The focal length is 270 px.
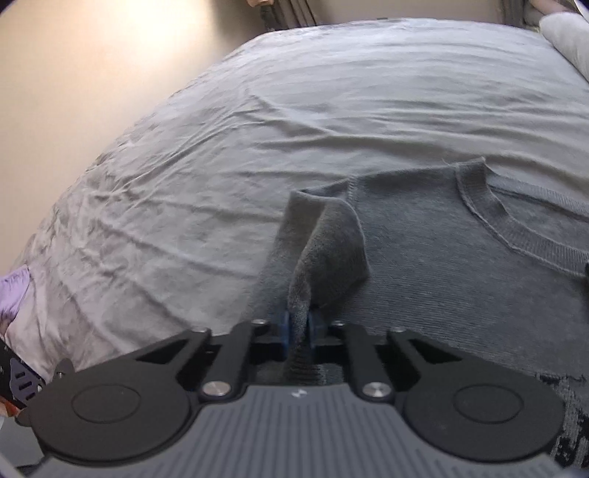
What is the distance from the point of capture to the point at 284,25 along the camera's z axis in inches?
66.91

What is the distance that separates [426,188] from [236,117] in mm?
359

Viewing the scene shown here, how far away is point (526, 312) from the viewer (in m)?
0.114

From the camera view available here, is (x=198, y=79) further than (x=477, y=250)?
Yes

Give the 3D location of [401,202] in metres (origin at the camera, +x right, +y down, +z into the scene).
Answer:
(0.080, -0.032, 0.198)

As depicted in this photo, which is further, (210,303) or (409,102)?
(409,102)

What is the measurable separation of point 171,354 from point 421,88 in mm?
416

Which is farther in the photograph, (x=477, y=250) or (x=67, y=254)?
(x=67, y=254)

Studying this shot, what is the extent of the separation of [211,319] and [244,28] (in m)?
2.316

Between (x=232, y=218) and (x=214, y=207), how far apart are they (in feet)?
0.115

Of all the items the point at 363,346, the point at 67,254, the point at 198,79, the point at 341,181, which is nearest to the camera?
the point at 363,346

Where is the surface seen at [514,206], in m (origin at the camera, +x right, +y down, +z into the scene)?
(0.167, -0.029, 0.159)

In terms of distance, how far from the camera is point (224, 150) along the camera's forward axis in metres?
0.357

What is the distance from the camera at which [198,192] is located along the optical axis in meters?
0.308

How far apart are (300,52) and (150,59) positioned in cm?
115.4

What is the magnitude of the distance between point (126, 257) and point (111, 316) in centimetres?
8.0

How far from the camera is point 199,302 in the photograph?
0.203 metres

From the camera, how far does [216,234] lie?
0.814ft

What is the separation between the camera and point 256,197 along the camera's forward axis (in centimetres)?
26.3

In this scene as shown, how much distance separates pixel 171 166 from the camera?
392 mm

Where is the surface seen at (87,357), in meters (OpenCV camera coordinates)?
(-0.214, 0.116, 0.200)

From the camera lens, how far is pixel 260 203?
0.254 meters

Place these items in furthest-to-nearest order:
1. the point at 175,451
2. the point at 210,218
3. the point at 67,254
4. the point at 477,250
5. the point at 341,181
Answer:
the point at 67,254
the point at 210,218
the point at 341,181
the point at 477,250
the point at 175,451
